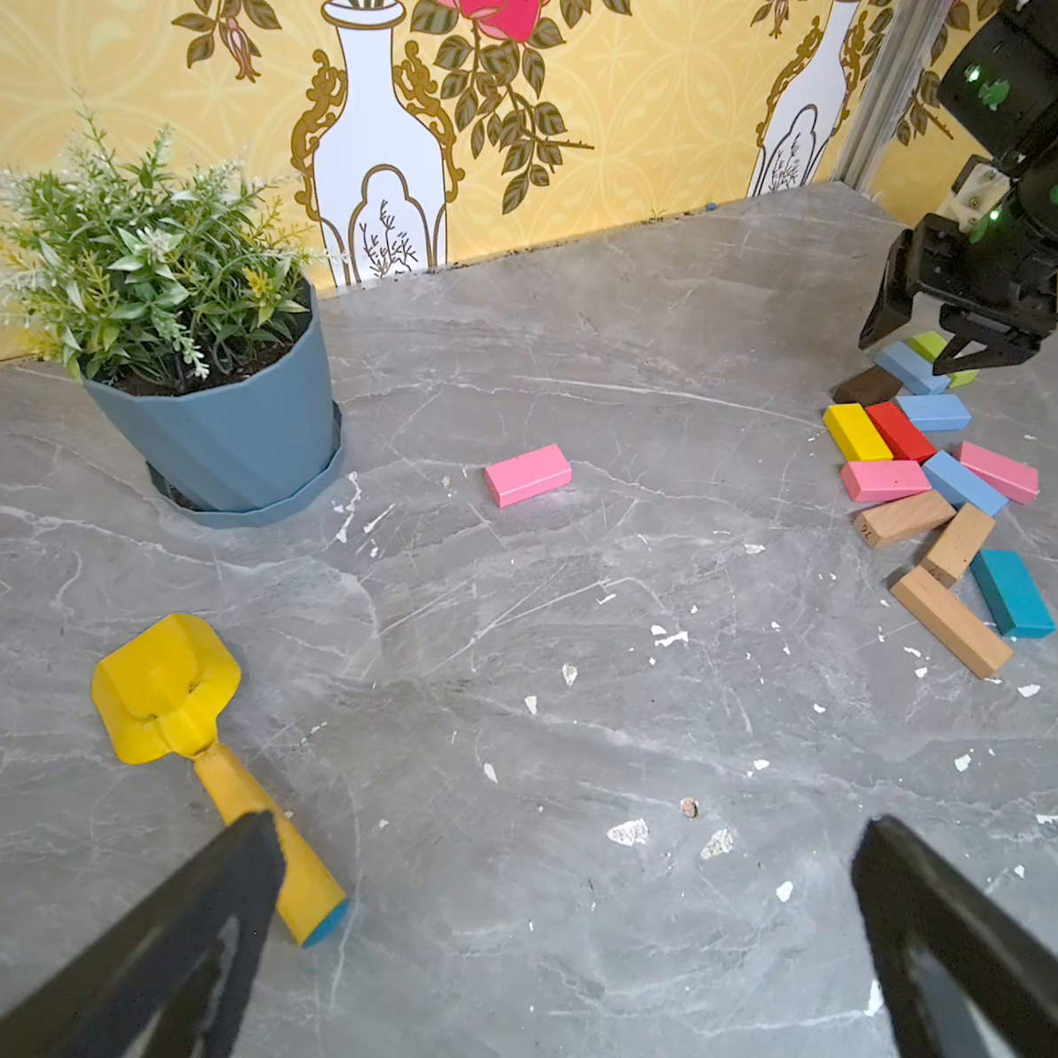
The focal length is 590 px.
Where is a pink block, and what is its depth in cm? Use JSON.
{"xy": [537, 472], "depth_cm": 44.2}
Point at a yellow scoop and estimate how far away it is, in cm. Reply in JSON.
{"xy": [167, 681], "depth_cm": 32.2}
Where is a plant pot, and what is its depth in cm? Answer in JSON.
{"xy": [243, 443], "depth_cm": 34.5}
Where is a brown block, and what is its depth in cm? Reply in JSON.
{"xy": [972, 641], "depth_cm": 38.4}
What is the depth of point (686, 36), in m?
0.613
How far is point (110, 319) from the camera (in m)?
0.287
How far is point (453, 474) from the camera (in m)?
0.452
